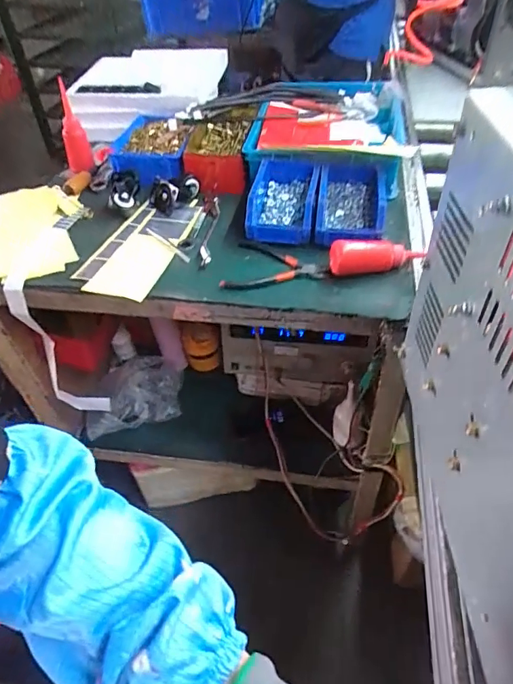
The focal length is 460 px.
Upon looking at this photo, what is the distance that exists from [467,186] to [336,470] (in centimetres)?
75.1

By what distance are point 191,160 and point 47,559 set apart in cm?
71.9

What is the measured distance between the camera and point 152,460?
99.0cm

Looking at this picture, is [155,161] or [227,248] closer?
[227,248]

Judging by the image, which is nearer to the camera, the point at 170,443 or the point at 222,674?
the point at 222,674

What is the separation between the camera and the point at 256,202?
784 millimetres

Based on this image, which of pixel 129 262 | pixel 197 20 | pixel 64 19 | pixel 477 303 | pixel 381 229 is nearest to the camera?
pixel 477 303

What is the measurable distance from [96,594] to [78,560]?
23mm

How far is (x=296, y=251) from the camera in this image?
2.345 ft

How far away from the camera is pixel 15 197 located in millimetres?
861

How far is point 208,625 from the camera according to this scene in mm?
283

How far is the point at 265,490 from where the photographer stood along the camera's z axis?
1256mm

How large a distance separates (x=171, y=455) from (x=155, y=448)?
3.8cm

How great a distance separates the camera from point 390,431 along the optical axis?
772 mm

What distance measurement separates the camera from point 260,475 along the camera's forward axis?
970 millimetres

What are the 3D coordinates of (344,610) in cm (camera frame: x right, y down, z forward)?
(22.1, 67.5, 116.9)

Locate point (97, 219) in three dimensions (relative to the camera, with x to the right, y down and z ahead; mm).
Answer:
(-286, -220, 835)

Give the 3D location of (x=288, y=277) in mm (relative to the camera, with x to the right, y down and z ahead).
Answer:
(47, -94, 675)

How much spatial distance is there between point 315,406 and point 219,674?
83.3 centimetres

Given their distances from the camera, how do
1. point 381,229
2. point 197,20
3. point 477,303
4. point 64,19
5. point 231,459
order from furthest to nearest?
point 64,19
point 197,20
point 231,459
point 381,229
point 477,303

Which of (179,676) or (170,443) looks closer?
(179,676)

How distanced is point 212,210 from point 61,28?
1989 mm

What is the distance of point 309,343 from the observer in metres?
0.976
